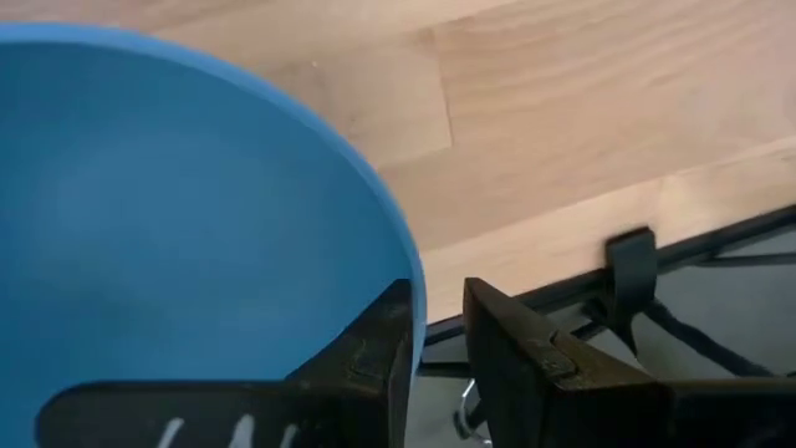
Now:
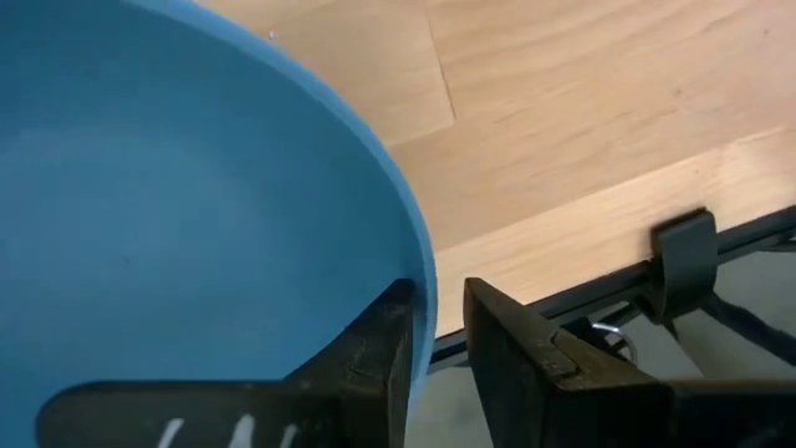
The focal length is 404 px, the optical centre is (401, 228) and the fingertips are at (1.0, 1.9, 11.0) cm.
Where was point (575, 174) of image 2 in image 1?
[545, 192]
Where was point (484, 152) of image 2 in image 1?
[472, 171]
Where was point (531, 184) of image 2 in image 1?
[509, 199]
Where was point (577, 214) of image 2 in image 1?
[545, 226]
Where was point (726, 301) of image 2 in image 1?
[665, 307]
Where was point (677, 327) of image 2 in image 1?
[624, 327]
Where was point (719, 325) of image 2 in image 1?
[658, 327]
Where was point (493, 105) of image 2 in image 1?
[484, 132]
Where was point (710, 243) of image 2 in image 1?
[652, 256]
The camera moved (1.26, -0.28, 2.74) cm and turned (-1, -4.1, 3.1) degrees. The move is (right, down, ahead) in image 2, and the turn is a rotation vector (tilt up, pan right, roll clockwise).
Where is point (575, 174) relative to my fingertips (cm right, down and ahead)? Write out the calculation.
Match in image 1: (545, 192)
Lens distortion: small
Corrected for the turn = (545, 192) rotated by (1, 4.1, -3.1) degrees = (576, 175)
Disparity in x = 576 − 575 = 1 px, too small to triangulate
Depth by eye ≈ 15.9 cm
Right of the camera = (x − centre x) × depth ÷ focal length = (575 − 401) × 15.9 ÷ 404 = 6.8 cm
Down from the camera = (y − centre y) × depth ÷ focal length = (174 − 228) × 15.9 ÷ 404 = -2.1 cm
Offset = (right, down, depth) − fingertips = (6.8, -2.1, 15.9) − (1.0, 1.9, 11.0) = (5.8, -4.0, 4.9) cm
If I closed now, would that point be between the fingertips? no
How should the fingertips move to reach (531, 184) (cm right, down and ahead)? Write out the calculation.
Match in image 1: (509, 199)
Lens distortion: small
Corrected for the turn = (509, 199) rotated by (1, 4.1, -3.1) degrees = (539, 184)
Disparity in x = 539 − 531 = 8 px, too small to triangulate
Depth by eye ≈ 15.8 cm
Right of the camera = (x − centre x) × depth ÷ focal length = (531 − 401) × 15.8 ÷ 404 = 5.1 cm
Down from the camera = (y − centre y) × depth ÷ focal length = (184 − 228) × 15.8 ÷ 404 = -1.7 cm
Offset = (right, down, depth) − fingertips = (5.1, -1.7, 15.8) − (1.0, 1.9, 11.0) = (4.1, -3.6, 4.8) cm
If I closed now, would that point be between the fingertips? no
